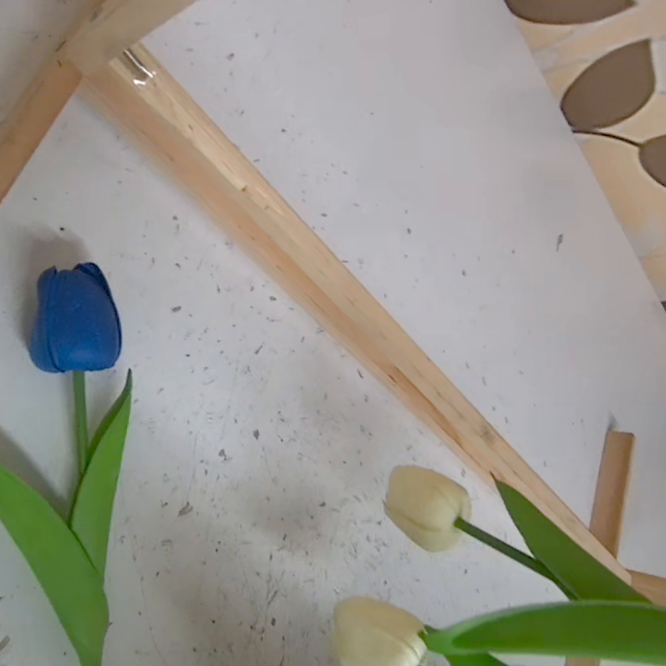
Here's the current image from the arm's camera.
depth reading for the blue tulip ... 26 cm
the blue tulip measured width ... 3 cm
